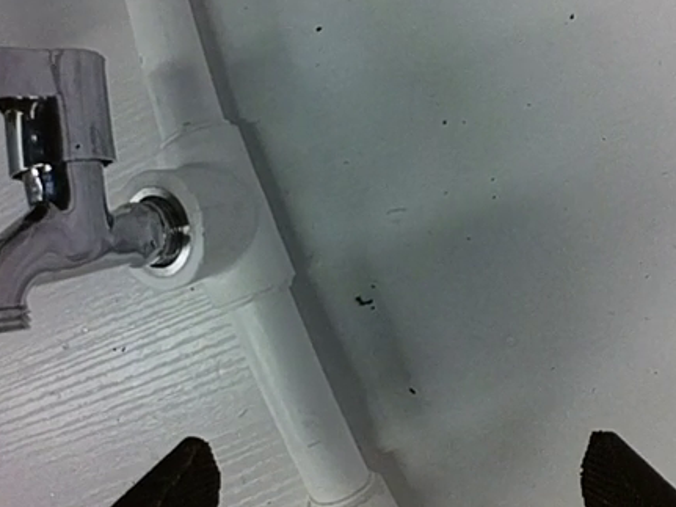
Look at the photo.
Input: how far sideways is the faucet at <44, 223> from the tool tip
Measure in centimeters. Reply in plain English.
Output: Something like 9 cm to the left.
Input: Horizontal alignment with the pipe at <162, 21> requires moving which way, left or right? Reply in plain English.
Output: Left, judging by the image.
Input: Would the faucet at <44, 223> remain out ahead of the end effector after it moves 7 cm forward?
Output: no
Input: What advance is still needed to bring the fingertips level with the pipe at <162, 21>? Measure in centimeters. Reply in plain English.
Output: 14 cm from the fingertips.
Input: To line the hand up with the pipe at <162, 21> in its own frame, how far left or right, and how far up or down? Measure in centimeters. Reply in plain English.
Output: Shift 10 cm to the left and 6 cm up.
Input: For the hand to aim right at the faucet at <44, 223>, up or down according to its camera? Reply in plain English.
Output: Needs to go up.
